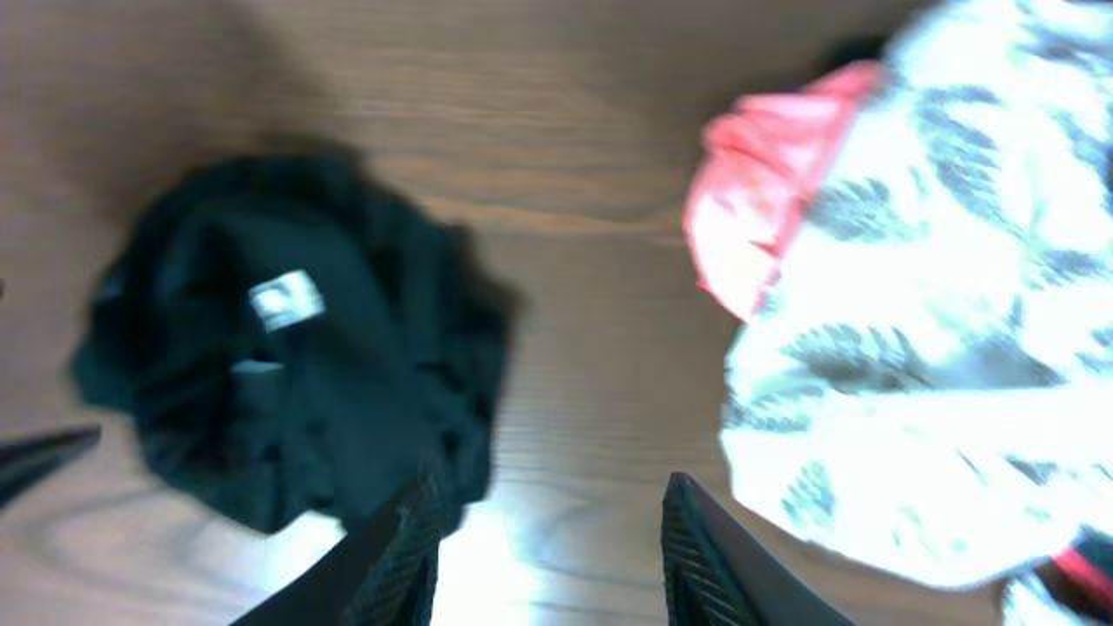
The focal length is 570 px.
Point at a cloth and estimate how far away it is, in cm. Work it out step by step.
Position in the image: (291, 348)
Edge pixels: (128, 243), (489, 469)
Apparent size = √((489 - 128)² + (469 - 243)²) = 426 px
Actual size ≈ 25.3 cm
Depth = focal length · actual size / apparent size = 570 · 25.3 / 426 = 33.9 cm
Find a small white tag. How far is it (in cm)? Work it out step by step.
Position in the image: (287, 303)
Edge pixels: (256, 311), (316, 288)
Apparent size = √((316 - 256)² + (311 - 288)²) = 64 px
Actual size ≈ 3.6 cm
Depth = focal length · actual size / apparent size = 570 · 3.6 / 64 = 32.1 cm
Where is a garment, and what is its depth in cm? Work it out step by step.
Position in the image: (774, 139)
Edge pixels: (706, 137), (813, 192)
Apparent size = √((813 - 706)² + (192 - 137)²) = 120 px
Actual size ≈ 7.5 cm
Depth = focal length · actual size / apparent size = 570 · 7.5 / 120 = 35.6 cm
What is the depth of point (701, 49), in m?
0.400
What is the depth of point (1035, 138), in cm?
29.7
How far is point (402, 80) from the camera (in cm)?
39.4
